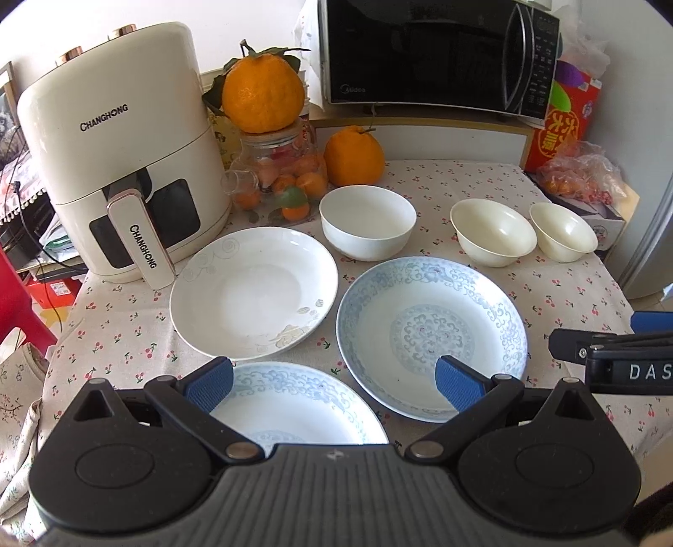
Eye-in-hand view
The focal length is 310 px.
Measured across, the plate seen at [258, 289] comes to 17 cm.
The 3D distance between the plate seen at [258, 289] and the cloth seen at [120, 335] comes to 17 cm.
